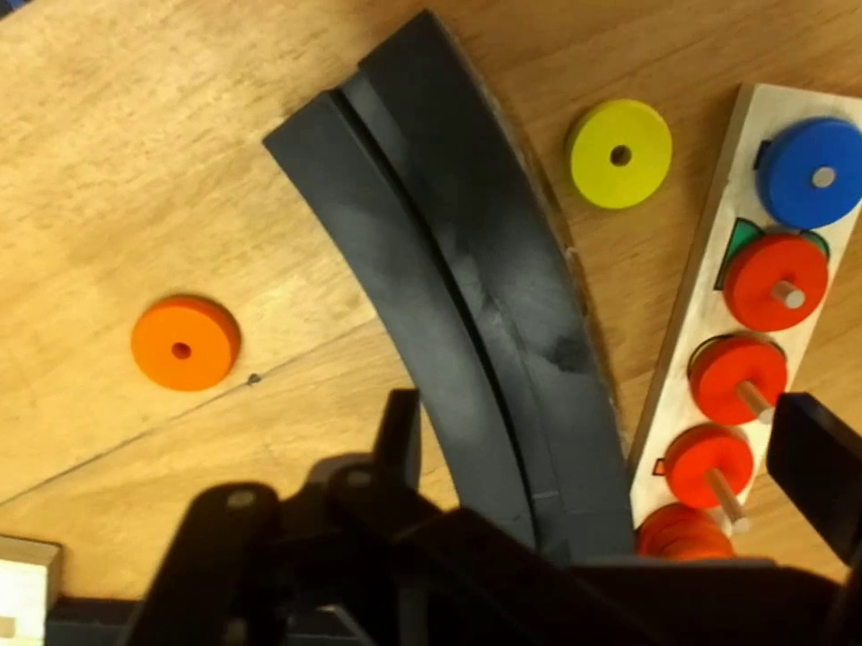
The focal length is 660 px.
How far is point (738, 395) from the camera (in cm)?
25.8
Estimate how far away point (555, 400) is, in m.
0.223
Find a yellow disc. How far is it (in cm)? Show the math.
Position in the image: (621, 135)
Opposite edges: (620, 100), (620, 208)
Size in pixels = 208 - 100 = 108 px
Real size ~ 3.7 cm
Distance = focal length * real size / size in pixels = 660 * 3.7 / 108 = 22.6 cm
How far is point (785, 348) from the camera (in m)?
0.261
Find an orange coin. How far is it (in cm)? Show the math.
Position in the image: (187, 335)
Opposite edges: (131, 343), (240, 343)
Size in pixels = 240 - 131 = 109 px
Real size ~ 3.9 cm
Distance = focal length * real size / size in pixels = 660 * 3.9 / 109 = 23.6 cm
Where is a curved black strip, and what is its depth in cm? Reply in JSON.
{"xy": [322, 149], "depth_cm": 19.9}
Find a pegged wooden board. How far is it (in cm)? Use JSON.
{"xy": [773, 106], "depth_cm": 22.5}
